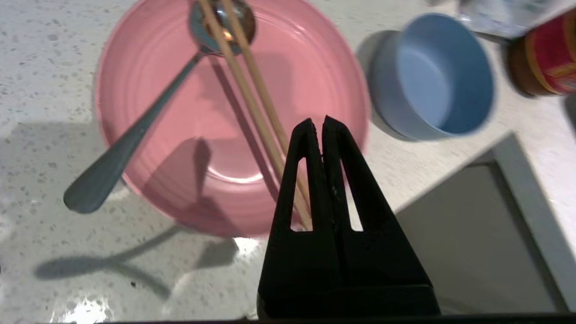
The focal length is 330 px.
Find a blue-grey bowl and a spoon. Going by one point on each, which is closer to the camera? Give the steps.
Blue-grey bowl: pixel (431, 79), depth ≈ 33.0 cm
Spoon: pixel (87, 193), depth ≈ 18.8 cm
Comparison: 18.8 < 33.0
Closer to the camera: spoon
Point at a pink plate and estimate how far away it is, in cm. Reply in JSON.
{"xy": [197, 167], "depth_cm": 24.0}
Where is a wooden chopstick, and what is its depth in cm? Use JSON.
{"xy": [276, 160], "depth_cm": 25.4}
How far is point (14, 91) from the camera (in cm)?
21.9
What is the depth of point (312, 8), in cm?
28.0
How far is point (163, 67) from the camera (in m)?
0.246
